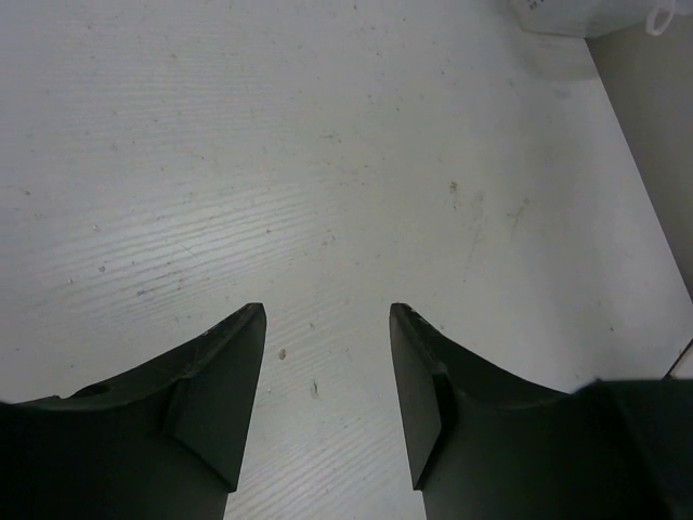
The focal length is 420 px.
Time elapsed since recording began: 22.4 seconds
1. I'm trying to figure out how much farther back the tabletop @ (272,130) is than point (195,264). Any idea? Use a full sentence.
Along the viewing axis, the tabletop @ (272,130) lies beyond point (195,264) by 43 mm.
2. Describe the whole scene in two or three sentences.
Two dark gripper fingers reach in from the bottom of the view over a pale, flat surface dotted with small marks and specks. Part of a whitish, translucent-looking object with a loop-shaped piece shows at the top right. The surface's edge runs down the right side, with a duller grey area beyond it.
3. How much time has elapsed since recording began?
22.4 seconds have elapsed since recording began.
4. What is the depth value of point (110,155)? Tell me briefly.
The z-distance from the camera to point (110,155) is 206 mm.
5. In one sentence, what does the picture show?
It shows a dark two-fingered gripper over a mostly bare, pale surface with scattered marks, and part of a whitish object in the top right corner.
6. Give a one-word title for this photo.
Workspace
